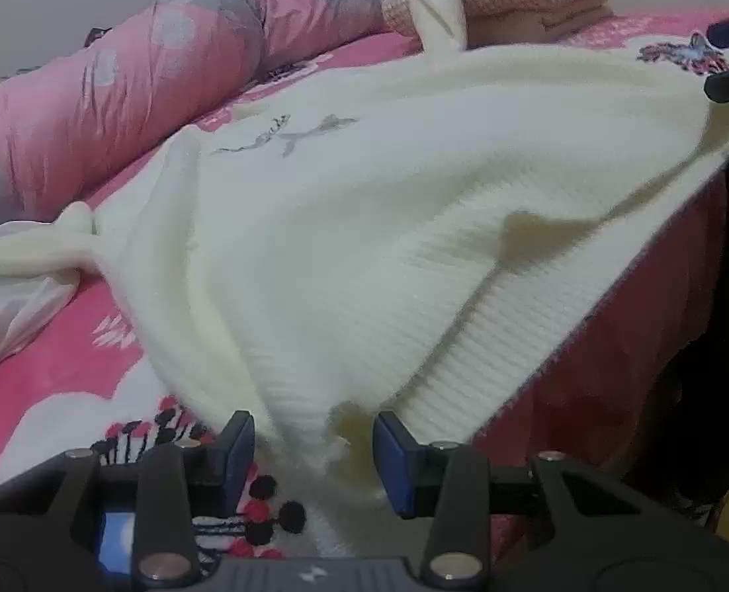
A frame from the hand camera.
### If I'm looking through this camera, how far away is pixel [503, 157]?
0.26 m or so.

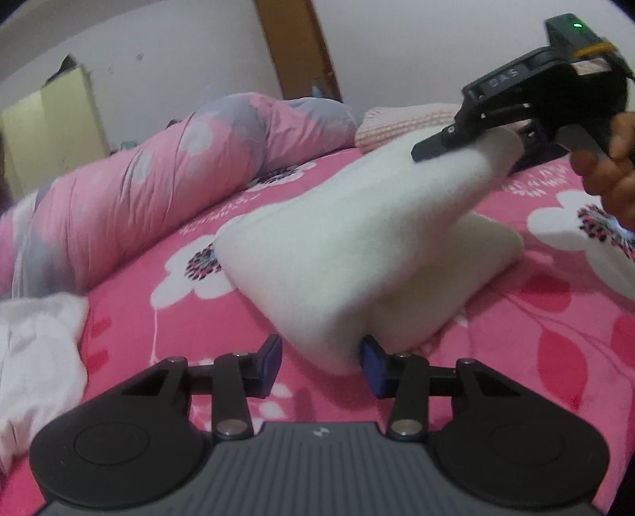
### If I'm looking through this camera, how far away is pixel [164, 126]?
2.00 m or so.

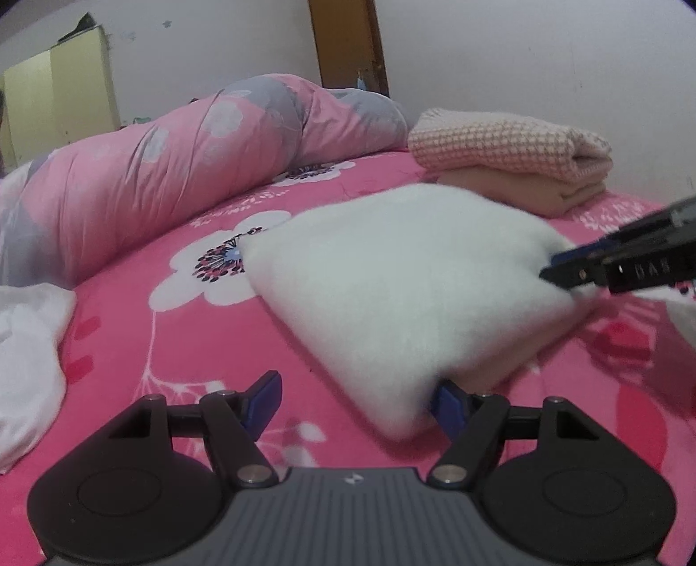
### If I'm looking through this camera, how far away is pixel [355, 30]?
1.75 m or so.

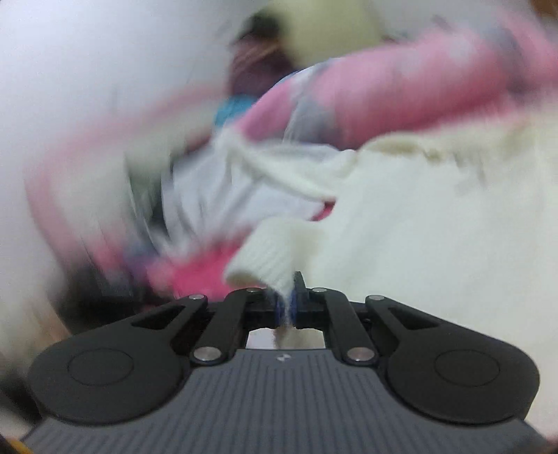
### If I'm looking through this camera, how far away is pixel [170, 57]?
1.41 m or so.

